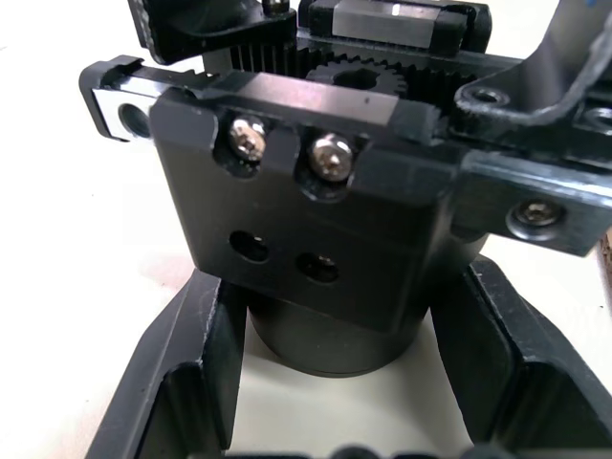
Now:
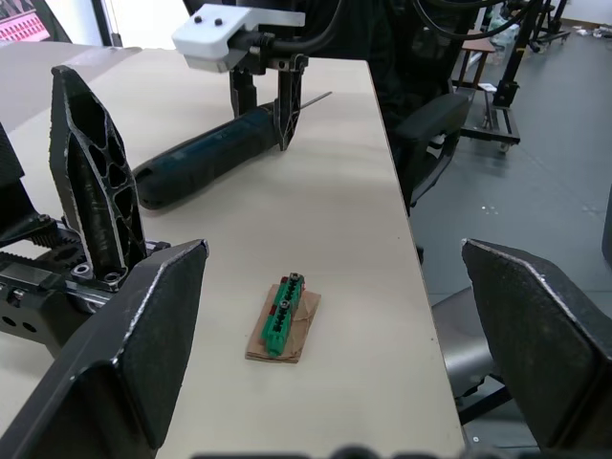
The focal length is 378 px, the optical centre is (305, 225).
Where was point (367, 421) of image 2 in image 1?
out of view
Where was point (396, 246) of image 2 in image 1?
out of view
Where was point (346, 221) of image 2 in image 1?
out of view
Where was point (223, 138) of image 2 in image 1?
out of view
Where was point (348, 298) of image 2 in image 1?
out of view
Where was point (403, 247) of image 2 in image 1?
out of view
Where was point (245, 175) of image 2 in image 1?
hidden
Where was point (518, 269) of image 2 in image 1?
on the gripper
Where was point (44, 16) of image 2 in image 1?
out of view
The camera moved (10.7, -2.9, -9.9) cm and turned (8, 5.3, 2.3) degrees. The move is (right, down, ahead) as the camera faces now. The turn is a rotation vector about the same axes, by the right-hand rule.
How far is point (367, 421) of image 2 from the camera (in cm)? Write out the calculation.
Match in image 1: out of view, so can't triangulate
Depth by eye ≈ 17.2 cm
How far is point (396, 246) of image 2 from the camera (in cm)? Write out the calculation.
Match in image 1: out of view, so can't triangulate
Depth by eye ≈ 27.2 cm
